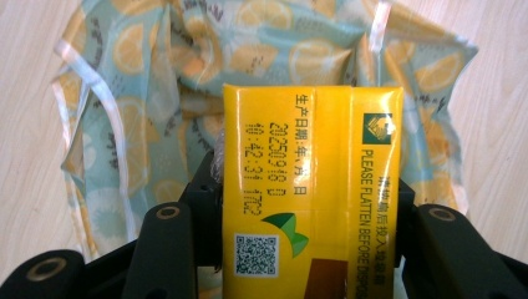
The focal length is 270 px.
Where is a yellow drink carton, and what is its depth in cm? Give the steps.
Location: (311, 187)
Endpoints: (223, 191), (398, 193)
Size in the image = √((398 − 223)² + (193 − 191)²) = 175 px
Real size ≈ 4.5 cm
Distance from the camera = focal length × real size / size in the image = 270 × 4.5 / 175 = 6.9 cm
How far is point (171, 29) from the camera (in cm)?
18.5
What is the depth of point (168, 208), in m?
0.076
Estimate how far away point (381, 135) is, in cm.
7.0
